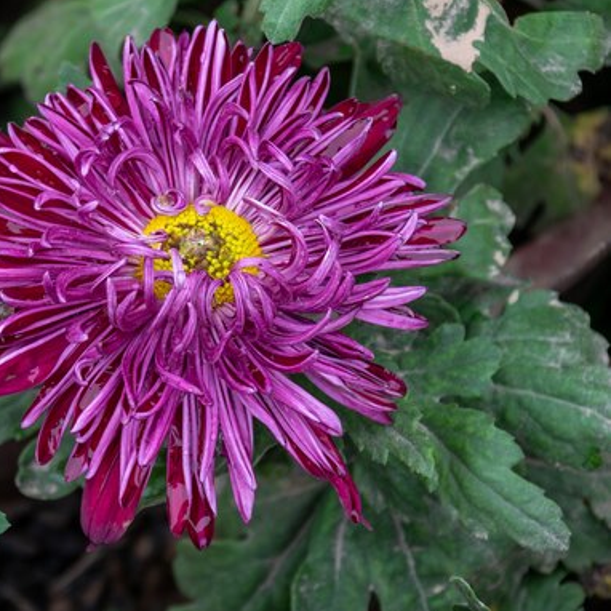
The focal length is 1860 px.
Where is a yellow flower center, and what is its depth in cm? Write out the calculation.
Pixel: (205, 247)
Edges: (144, 232), (263, 251)
Size in the image = sqrt((263 - 144)^2 + (251 - 232)^2) = 121 px
Actual size: about 2.2 cm
Distance = focal length * actual size / size in the image = 1860 * 2.2 / 121 = 33.8 cm
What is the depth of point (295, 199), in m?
0.338
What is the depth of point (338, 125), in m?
0.344
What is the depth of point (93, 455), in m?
0.341
